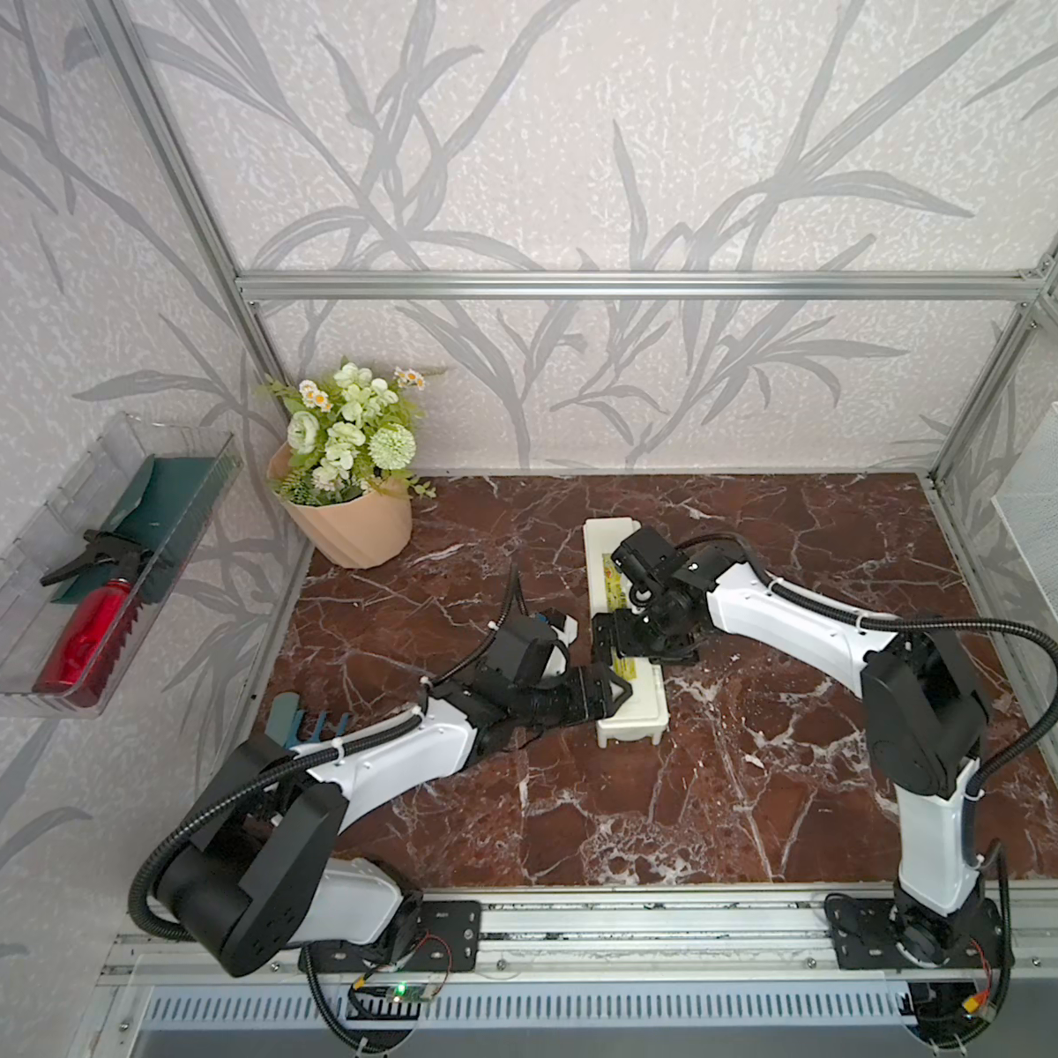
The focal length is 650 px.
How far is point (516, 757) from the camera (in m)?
0.89
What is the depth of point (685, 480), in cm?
122.5
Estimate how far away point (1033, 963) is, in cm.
73.3
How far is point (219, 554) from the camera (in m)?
0.96
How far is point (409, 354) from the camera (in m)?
1.07
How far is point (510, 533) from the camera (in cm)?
114.5
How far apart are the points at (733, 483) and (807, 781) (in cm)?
55.3
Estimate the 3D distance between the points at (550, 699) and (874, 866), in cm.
45.6
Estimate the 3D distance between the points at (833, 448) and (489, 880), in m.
0.94
